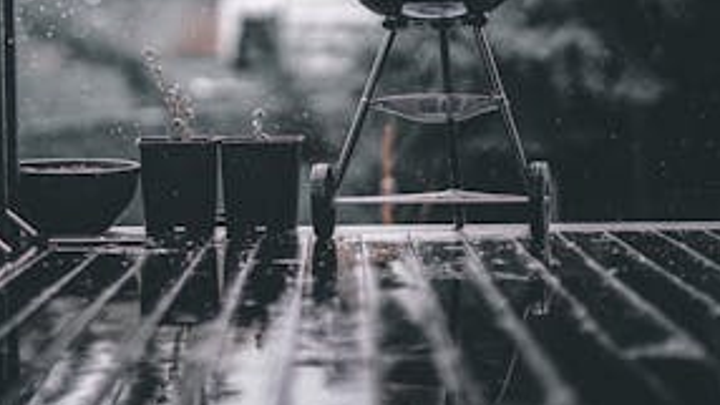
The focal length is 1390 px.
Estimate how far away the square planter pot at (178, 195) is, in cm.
528.9
